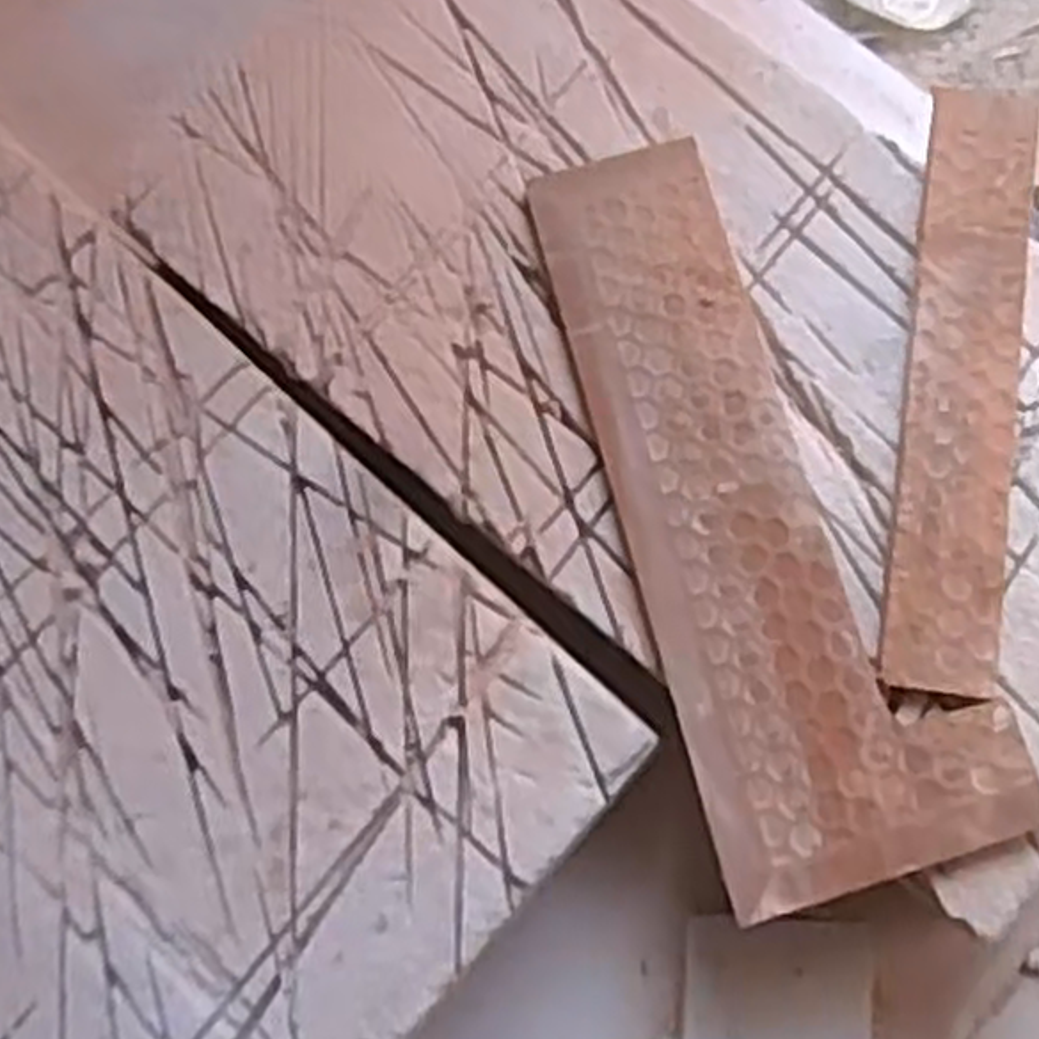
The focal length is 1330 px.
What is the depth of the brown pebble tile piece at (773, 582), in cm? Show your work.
Edge pixels: (659, 143), (898, 882)
Actual size ≈ 25.2 cm
Size in pixels = √((898 − 659)² + (882 − 143)²) = 777 px
Distance = focal length × actual size ÷ size in pixels = 1330 × 25.2 ÷ 777 = 43.1 cm
